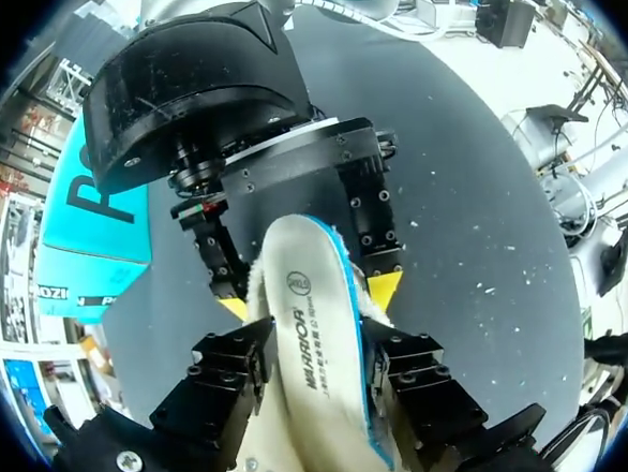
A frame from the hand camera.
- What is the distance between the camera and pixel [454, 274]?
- About 0.134 m.
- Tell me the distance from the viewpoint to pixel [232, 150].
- About 0.099 m.
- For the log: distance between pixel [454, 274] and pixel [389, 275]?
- About 0.063 m.
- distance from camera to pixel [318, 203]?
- About 0.174 m.
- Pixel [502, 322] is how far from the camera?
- About 0.114 m.
